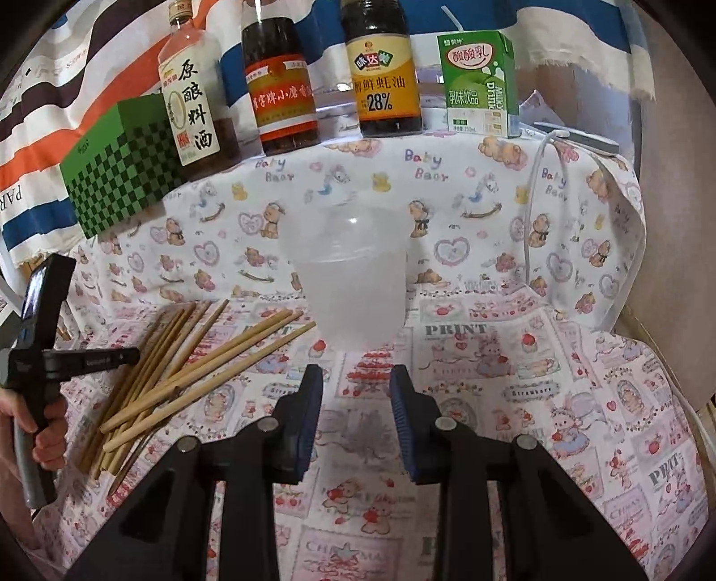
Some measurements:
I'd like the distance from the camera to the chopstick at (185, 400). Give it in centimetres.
It's 18.4 centimetres away.
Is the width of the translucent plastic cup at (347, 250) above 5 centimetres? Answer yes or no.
yes
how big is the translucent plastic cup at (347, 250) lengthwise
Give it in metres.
About 0.125 metres, I think.
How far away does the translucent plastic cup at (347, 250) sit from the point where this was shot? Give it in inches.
The depth is 6.0 inches.
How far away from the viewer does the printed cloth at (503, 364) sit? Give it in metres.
I'd estimate 0.178 metres.
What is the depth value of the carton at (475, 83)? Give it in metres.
About 0.166 metres from the camera.
